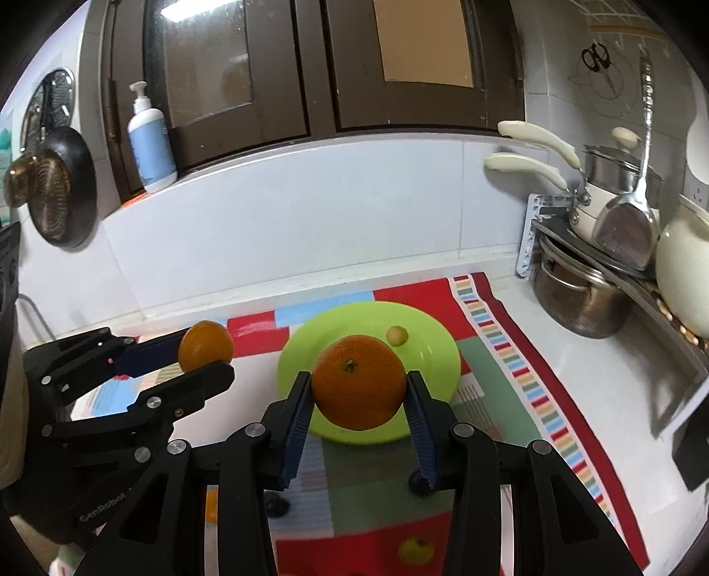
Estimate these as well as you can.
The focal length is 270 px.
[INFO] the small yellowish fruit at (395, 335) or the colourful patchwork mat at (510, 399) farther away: small yellowish fruit
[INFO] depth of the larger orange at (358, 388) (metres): 0.100
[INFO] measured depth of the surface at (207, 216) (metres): 0.330
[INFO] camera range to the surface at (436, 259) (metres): 0.431
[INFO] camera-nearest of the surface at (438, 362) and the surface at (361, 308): surface at (438, 362)
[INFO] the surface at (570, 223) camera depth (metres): 0.318
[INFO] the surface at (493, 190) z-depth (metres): 0.374
